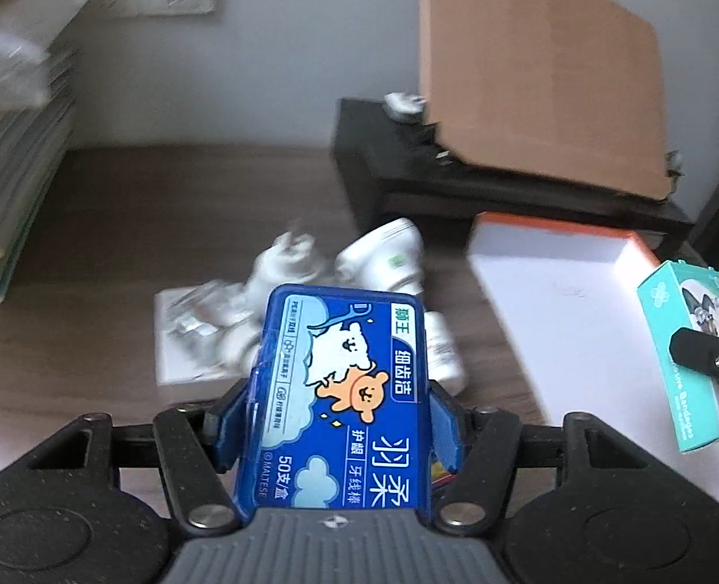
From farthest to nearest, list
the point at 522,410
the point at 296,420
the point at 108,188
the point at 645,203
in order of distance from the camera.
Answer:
the point at 645,203
the point at 108,188
the point at 522,410
the point at 296,420

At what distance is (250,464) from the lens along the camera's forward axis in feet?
0.371

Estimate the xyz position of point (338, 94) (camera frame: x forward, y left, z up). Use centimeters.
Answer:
(49.1, 2.4, 24.5)

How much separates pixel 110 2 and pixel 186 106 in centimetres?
17.0

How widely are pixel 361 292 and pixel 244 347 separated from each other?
0.318 feet

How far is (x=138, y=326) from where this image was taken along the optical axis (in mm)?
276

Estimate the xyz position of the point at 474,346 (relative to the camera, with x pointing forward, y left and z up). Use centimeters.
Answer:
(32.4, -9.0, -4.2)

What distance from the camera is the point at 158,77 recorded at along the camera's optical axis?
1.384ft

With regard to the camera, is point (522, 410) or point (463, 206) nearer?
point (522, 410)

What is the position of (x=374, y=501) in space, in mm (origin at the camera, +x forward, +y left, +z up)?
(110, -5, -59)

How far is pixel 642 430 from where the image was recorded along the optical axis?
286 mm

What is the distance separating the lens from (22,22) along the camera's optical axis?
7.09 inches

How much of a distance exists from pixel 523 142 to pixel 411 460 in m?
0.361

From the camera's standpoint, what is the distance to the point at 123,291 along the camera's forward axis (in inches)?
11.66

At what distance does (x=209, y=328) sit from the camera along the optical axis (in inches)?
8.86

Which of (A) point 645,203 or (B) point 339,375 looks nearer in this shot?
(B) point 339,375

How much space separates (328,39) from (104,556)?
51.9 cm

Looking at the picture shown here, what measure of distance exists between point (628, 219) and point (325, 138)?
40.2cm

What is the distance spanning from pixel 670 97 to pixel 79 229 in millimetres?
909

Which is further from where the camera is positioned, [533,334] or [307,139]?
[307,139]

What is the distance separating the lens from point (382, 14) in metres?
0.429

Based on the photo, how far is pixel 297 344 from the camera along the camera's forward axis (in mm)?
139

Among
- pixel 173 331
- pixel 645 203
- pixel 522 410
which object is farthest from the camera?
pixel 645 203
